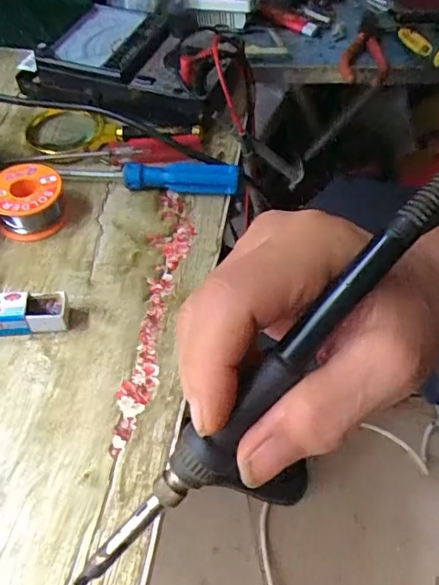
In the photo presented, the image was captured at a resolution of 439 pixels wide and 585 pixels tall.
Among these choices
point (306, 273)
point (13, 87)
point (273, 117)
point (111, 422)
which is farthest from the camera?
point (273, 117)

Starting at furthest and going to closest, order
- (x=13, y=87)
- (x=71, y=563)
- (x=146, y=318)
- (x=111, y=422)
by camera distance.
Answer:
(x=13, y=87)
(x=146, y=318)
(x=111, y=422)
(x=71, y=563)

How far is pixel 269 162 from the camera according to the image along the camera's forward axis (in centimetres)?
45.8

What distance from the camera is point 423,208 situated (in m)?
0.173

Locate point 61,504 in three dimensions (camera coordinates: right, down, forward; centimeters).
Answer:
(-8.3, 11.1, 26.0)

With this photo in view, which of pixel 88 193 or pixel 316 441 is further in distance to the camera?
pixel 88 193

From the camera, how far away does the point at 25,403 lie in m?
0.293

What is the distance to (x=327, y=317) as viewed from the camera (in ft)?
0.581

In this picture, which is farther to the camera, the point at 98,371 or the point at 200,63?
the point at 200,63

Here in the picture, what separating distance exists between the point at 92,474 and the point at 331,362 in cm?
15.8

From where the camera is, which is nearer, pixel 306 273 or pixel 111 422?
pixel 306 273

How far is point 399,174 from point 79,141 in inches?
25.19

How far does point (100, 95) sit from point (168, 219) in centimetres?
14.9

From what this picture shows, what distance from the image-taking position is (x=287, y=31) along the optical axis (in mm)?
593

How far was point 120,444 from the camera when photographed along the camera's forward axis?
280mm

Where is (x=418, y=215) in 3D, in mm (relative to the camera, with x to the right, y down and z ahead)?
(67, -26, 173)

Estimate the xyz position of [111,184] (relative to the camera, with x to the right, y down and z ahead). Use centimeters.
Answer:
(-8.8, -8.8, 40.8)

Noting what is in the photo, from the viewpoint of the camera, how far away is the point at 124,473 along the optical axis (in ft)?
0.890

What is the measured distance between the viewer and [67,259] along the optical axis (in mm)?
358

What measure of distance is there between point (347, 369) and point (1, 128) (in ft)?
1.333

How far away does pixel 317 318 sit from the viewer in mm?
176

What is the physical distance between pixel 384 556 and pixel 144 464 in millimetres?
569

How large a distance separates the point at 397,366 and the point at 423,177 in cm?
83.2
